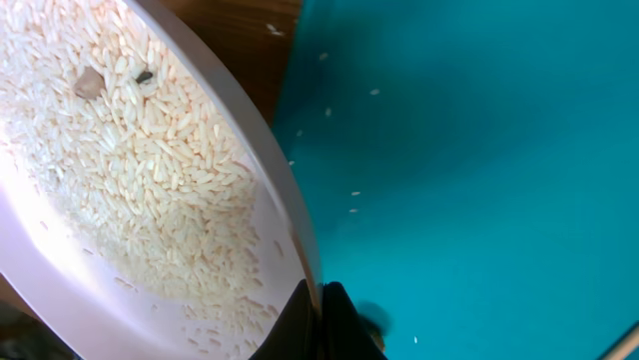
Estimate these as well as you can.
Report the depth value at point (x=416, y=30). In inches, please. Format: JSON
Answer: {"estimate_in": 7.7}
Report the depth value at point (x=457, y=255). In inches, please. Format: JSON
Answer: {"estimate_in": 9.3}
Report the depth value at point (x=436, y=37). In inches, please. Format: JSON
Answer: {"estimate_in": 7.6}
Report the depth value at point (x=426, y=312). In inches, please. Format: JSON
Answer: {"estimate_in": 10.3}
